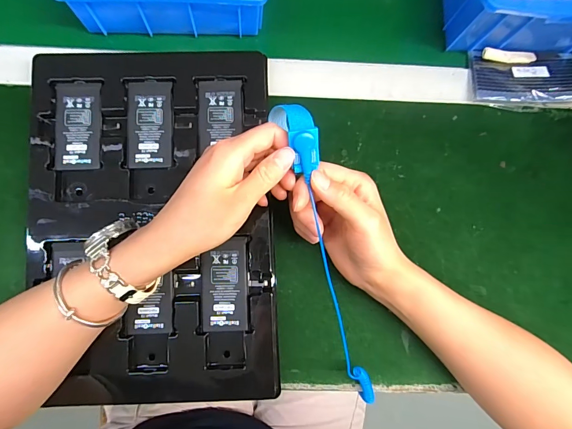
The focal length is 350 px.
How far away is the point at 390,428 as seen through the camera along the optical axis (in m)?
0.49

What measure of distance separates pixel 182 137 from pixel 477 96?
0.31 meters

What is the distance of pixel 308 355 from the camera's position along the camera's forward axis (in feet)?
1.15

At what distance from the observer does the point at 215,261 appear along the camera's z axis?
1.071 ft

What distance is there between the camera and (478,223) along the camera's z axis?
380 millimetres

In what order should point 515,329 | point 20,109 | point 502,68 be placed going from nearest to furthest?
point 515,329
point 20,109
point 502,68

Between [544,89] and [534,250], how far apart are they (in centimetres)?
17.0

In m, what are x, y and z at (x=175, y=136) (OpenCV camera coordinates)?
(-0.110, -0.077, 0.340)

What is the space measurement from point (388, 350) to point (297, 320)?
96mm

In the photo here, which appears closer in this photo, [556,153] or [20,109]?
[20,109]

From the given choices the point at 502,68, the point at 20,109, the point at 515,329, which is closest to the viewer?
the point at 515,329

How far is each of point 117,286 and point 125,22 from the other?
272mm

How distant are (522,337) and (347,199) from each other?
0.663 feet

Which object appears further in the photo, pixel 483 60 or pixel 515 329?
pixel 483 60

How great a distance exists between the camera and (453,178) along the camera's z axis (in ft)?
1.25

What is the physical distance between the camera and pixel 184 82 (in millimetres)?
342

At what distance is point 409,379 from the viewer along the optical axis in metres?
0.35

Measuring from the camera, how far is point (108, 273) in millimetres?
247

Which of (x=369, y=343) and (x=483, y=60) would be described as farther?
(x=483, y=60)

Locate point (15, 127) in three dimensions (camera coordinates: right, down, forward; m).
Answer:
(-0.284, -0.091, 0.352)

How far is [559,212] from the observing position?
39.5 centimetres

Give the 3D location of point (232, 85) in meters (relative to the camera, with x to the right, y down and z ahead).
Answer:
(-0.055, -0.130, 0.348)

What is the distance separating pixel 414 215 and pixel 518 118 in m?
0.16
